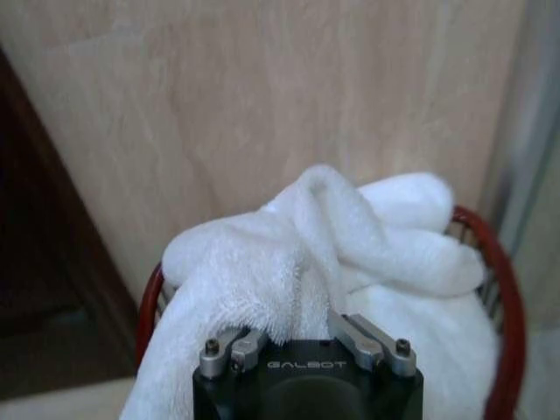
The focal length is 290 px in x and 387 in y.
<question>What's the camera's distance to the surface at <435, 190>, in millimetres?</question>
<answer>About 311 mm from the camera.</answer>
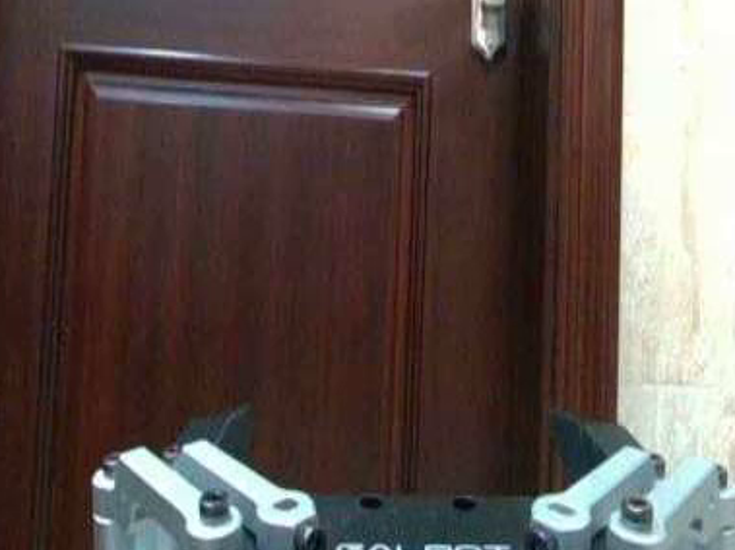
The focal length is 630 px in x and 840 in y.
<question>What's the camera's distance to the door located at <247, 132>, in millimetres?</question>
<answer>About 747 mm from the camera.</answer>
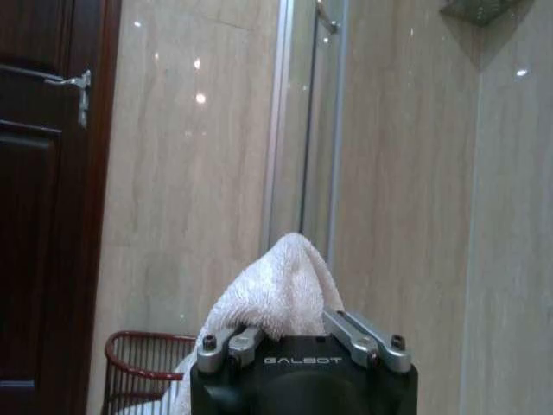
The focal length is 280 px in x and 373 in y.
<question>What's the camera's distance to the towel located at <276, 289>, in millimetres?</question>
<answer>About 157 mm from the camera.</answer>
